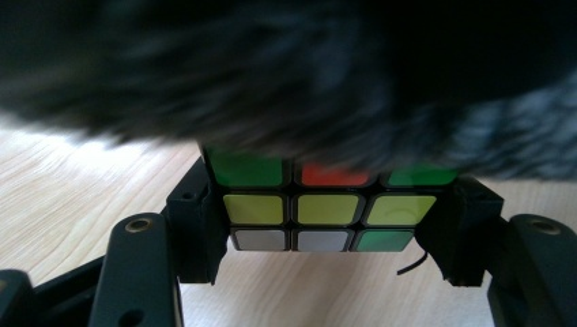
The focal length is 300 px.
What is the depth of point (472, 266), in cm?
7.6
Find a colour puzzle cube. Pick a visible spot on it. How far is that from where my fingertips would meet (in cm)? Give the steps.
Where the fingertips would meet: pixel (314, 168), depth ≈ 11.2 cm
Colour puzzle cube: pixel (306, 207), depth ≈ 8.2 cm
Forward = object depth − fingertip depth = 8.2 − 11.2 = -3.0 cm
Right of the fingertips ≈ -0.5 cm
Down from the fingertips ≈ 1.0 cm
Distance = √(forward² + right² + down²) = √((-3.0)² + (-0.5)² + 1.0²) = 3.2 cm
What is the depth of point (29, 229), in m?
0.168
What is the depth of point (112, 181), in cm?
18.5
